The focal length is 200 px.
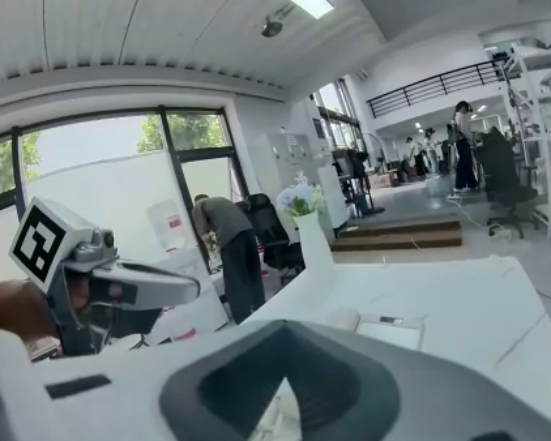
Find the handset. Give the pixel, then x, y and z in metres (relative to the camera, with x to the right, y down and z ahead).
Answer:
(341,320), at (0.113, 0.174, 0.307)

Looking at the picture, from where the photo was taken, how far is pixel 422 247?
77.80 inches

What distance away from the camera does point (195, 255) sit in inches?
68.11

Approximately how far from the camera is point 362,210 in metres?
3.469

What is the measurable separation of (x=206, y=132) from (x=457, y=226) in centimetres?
357.4

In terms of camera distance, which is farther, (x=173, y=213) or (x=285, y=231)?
(x=285, y=231)

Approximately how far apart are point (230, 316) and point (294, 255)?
92.9 cm

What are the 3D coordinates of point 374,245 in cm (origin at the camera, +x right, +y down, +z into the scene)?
(129.3, 33.4, 238.8)

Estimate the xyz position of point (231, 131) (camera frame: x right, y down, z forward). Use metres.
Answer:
(-0.662, -1.327, 2.789)

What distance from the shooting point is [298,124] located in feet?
11.468

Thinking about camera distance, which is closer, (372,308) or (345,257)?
(372,308)

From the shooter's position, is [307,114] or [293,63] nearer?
[293,63]

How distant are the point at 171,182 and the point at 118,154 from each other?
70.6cm

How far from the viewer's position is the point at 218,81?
2325mm

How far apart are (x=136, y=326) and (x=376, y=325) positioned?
0.341 m

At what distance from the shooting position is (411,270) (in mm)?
486

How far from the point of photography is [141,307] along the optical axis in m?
0.160

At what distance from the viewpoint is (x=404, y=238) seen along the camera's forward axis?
7.196ft
